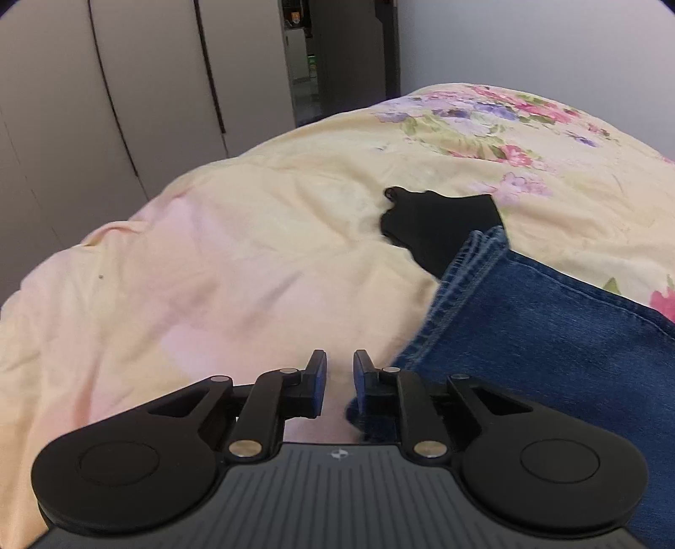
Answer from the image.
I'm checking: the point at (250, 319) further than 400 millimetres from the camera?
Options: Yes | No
No
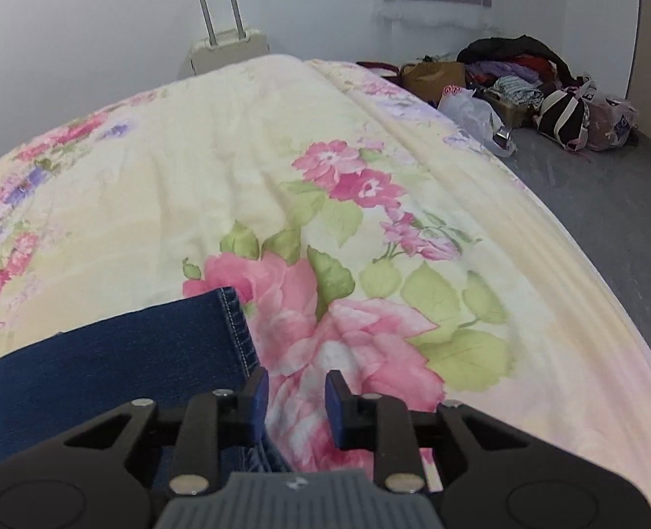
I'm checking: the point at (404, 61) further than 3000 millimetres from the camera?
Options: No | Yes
No
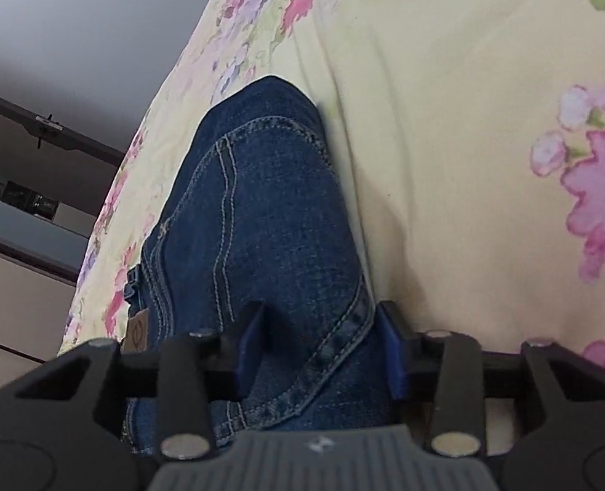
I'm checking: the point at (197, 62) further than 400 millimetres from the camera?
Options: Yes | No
Yes
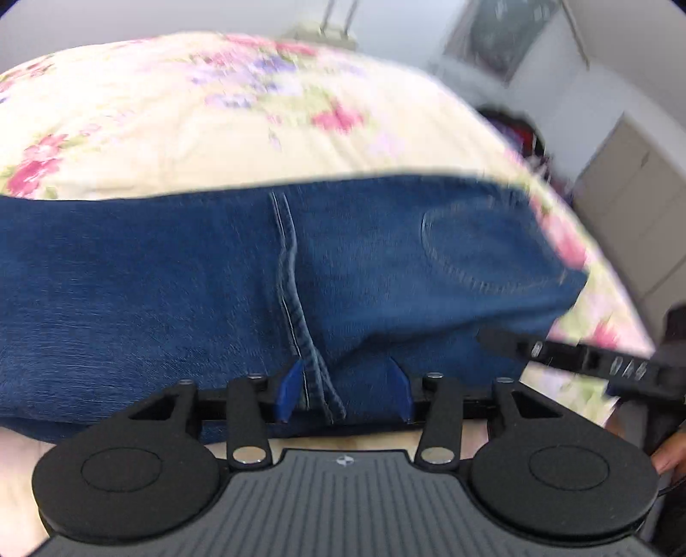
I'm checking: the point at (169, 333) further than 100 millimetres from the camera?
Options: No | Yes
Yes
